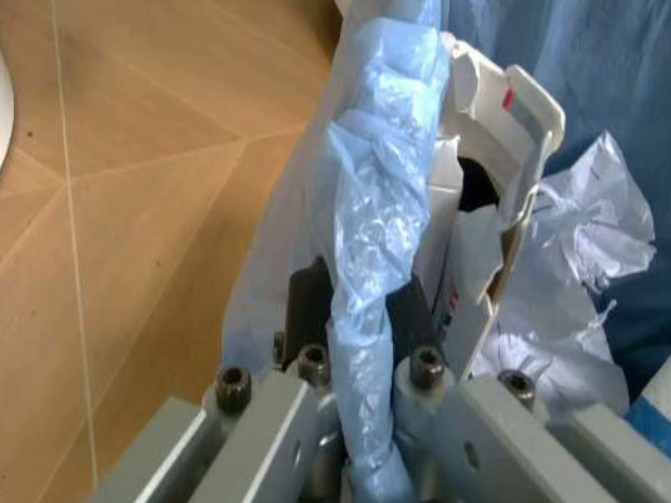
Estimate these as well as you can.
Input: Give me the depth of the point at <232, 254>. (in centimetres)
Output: approximately 44 cm
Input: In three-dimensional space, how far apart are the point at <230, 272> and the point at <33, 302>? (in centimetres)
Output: approximately 19 cm
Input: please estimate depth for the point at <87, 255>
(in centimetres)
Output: approximately 41 cm
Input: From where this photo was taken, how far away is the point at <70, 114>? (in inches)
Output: approximately 18 in
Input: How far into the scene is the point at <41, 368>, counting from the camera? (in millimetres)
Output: approximately 357 mm
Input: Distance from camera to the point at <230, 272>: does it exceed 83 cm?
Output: no
